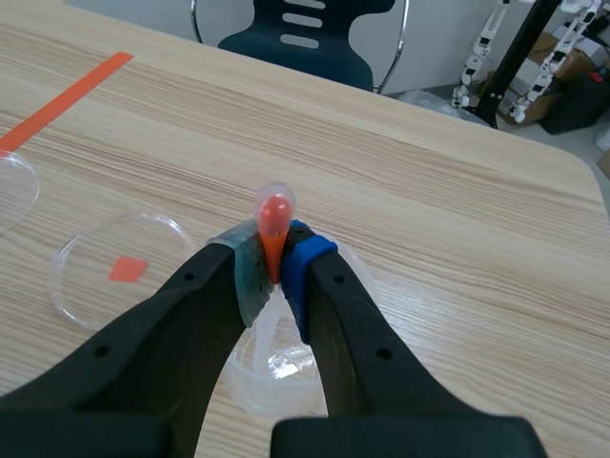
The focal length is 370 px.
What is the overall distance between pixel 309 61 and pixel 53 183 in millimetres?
840

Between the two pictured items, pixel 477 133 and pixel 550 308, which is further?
pixel 477 133

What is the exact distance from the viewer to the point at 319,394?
229mm

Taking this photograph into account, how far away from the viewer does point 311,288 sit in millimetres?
96

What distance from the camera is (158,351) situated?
7.0 cm

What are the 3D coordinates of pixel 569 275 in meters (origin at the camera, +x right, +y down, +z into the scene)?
(0.220, 0.041, 0.314)

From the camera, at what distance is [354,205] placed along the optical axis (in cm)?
32.7

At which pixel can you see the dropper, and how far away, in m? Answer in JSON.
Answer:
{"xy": [274, 222], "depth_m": 0.109}

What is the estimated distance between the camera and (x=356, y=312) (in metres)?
0.076

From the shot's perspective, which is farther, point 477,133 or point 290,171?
point 477,133

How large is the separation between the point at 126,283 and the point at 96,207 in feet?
0.249

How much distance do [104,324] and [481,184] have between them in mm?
344

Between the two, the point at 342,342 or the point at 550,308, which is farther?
the point at 550,308

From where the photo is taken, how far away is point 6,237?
26.3 cm

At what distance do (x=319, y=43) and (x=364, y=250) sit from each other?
2.951 feet

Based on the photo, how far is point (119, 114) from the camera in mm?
355

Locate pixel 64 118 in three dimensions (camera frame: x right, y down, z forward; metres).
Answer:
(-0.229, -0.100, 0.341)

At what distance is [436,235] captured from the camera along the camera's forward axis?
32.0cm
